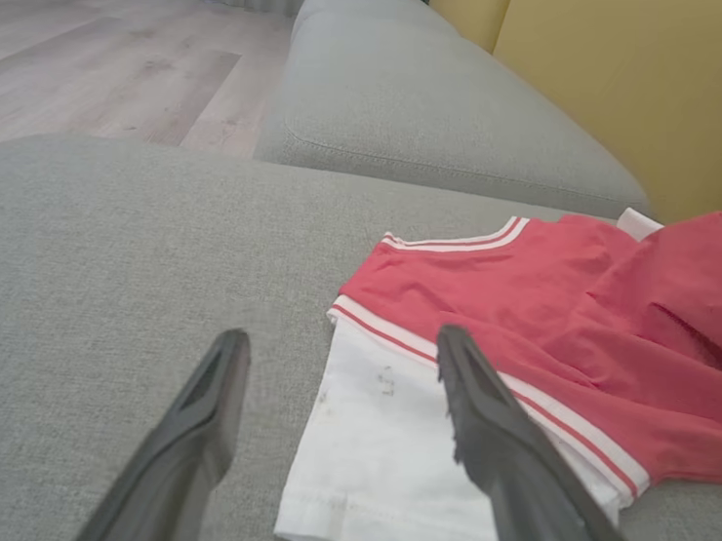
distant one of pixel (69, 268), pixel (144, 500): Pixel (69, 268)
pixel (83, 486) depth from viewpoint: 160 millimeters
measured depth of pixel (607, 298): 280 millimeters
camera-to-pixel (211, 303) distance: 245 millimeters
